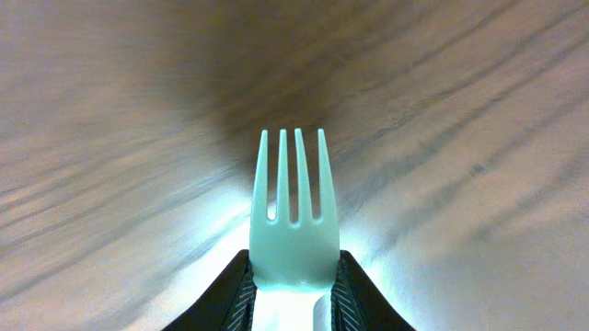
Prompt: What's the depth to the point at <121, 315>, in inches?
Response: Its depth is about 5.5 in.

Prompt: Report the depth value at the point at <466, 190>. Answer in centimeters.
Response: It's roughly 11.7 cm from the lens.

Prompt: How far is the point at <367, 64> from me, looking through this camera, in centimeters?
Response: Roughly 10.4 cm.

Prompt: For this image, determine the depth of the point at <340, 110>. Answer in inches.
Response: Looks like 4.3 in.

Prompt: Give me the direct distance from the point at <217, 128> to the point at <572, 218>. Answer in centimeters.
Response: I'd say 14.5 cm.

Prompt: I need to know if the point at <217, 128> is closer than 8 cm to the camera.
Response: no

